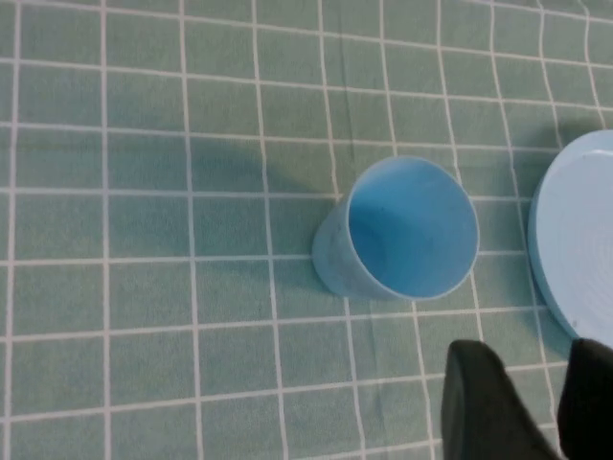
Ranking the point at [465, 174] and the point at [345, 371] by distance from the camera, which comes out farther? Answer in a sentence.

Checking the point at [465, 174] against the point at [345, 371], the farther from the camera turns out to be the point at [465, 174].

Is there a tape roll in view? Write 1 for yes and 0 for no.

0

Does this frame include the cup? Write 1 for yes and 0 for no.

1

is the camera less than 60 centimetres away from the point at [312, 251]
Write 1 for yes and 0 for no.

1

